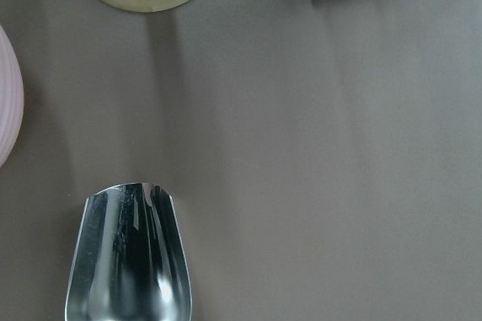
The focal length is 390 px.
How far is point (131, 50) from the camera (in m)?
0.33
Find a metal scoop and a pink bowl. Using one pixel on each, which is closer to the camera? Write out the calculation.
Metal scoop: pixel (129, 303), depth: about 30.2 cm
Pink bowl: pixel (2, 118), depth: about 25.8 cm
Depths: 25.8 < 30.2
Closer: pink bowl
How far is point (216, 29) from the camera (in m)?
0.33
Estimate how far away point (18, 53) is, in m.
0.34
